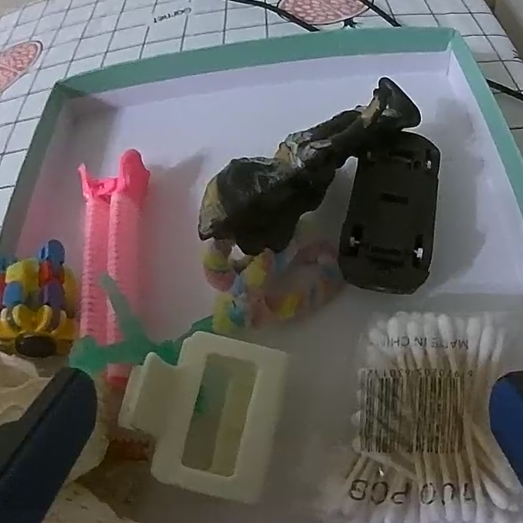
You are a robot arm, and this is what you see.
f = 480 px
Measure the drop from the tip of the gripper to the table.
0.053 metres
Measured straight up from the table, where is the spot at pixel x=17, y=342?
0.031 metres
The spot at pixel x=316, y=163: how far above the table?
0.050 metres
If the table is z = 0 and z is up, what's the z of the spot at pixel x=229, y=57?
0.026 metres
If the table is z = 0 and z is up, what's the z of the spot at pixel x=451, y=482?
0.033 metres
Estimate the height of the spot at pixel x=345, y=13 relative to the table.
0.000 metres
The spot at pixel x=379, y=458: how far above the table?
0.031 metres
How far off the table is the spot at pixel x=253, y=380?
0.033 metres
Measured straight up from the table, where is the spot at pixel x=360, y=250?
0.030 metres
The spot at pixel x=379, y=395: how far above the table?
0.032 metres
